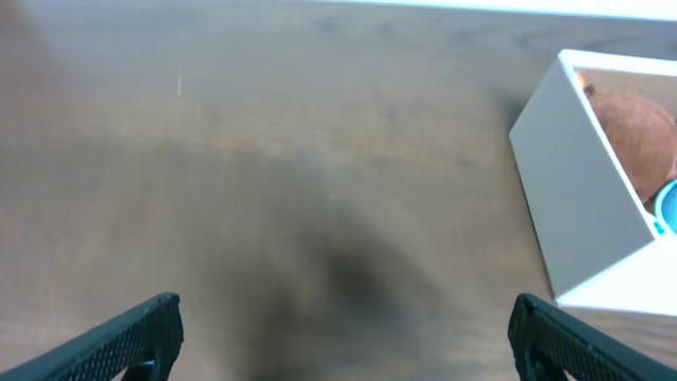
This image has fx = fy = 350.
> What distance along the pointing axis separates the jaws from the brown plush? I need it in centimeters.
18.6 centimeters.
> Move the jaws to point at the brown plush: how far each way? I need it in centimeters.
22.7 centimeters to the right / 0.5 centimeters up.
